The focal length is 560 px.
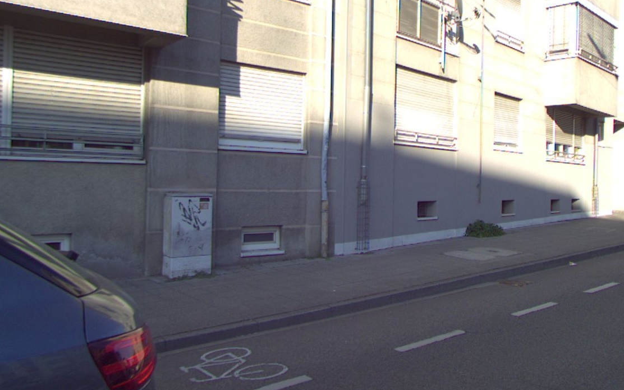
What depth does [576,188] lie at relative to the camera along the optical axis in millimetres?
17185

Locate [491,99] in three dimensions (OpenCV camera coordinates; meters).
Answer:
(4.34, -2.22, 13.30)

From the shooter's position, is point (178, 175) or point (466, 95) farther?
point (466, 95)

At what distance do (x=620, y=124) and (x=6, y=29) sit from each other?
2136 centimetres

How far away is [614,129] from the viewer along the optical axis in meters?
19.5

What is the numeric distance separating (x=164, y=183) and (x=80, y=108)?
1443 millimetres

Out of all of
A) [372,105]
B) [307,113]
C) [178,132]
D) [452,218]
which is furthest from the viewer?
[452,218]

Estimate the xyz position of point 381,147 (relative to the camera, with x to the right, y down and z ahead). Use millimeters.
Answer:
(1303, -851, 10392)

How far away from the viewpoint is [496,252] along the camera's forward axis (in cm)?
999

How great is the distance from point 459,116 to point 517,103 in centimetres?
300

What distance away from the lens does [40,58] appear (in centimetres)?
702

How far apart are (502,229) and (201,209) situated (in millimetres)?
7725

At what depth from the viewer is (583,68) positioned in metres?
15.1

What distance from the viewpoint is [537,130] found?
15158 mm

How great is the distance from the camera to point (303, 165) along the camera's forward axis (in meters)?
9.30

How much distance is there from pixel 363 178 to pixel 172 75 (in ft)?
12.5

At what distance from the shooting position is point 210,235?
791 cm

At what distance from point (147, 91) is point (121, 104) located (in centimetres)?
38

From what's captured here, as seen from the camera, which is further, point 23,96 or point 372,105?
point 372,105

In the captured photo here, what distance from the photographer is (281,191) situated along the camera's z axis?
29.7 feet

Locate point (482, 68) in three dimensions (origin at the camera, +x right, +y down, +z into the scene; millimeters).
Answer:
(4013, -2863, 12905)

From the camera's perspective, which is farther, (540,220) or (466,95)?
(540,220)

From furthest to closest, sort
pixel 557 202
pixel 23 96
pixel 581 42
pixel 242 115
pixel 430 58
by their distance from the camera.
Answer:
pixel 557 202, pixel 581 42, pixel 430 58, pixel 242 115, pixel 23 96
